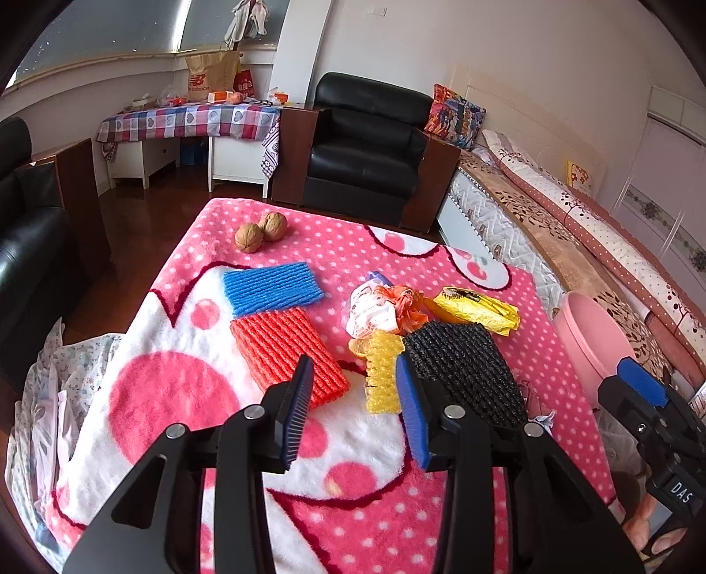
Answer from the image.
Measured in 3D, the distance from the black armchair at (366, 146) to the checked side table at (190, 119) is 1.010 m.
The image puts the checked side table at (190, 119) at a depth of 1.035 m.
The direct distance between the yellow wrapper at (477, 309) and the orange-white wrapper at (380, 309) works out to 0.117 m.
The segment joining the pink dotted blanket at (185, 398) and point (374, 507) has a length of 0.151 m.
